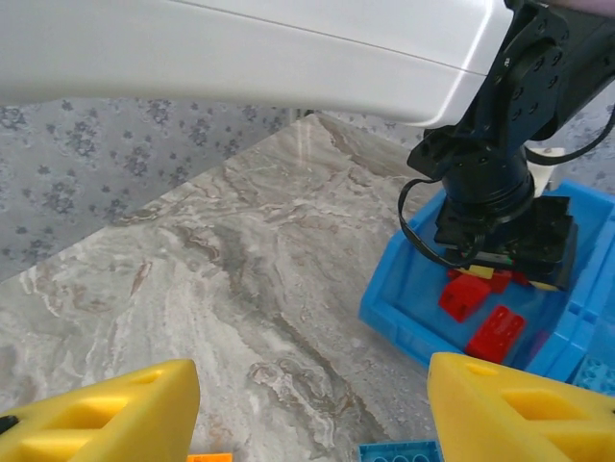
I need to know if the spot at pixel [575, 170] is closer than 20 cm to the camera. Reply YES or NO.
NO
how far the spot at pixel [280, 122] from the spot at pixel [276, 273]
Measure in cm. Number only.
42.0
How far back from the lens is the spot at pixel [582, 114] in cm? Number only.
46.5
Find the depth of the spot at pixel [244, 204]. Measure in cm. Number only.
54.0
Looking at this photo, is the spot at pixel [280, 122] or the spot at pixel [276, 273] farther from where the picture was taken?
spot at pixel [280, 122]
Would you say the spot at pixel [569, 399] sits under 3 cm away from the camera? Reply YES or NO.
NO
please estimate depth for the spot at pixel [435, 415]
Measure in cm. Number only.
9.1
